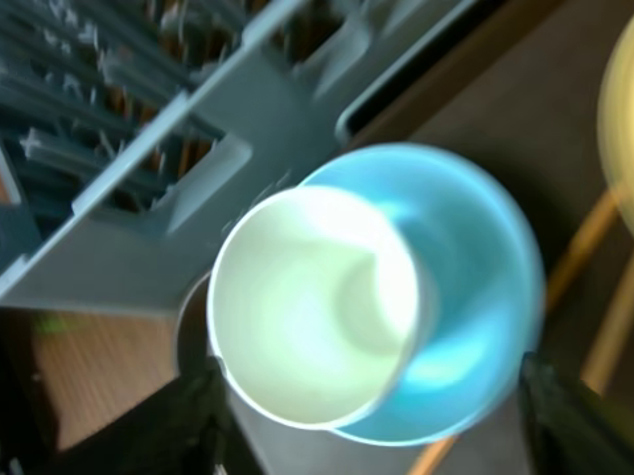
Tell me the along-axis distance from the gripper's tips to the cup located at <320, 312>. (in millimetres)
71
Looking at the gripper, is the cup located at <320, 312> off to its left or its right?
left
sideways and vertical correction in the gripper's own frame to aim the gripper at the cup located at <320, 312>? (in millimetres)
18 to the left; 28 down
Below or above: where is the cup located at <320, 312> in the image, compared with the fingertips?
above
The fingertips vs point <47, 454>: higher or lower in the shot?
higher
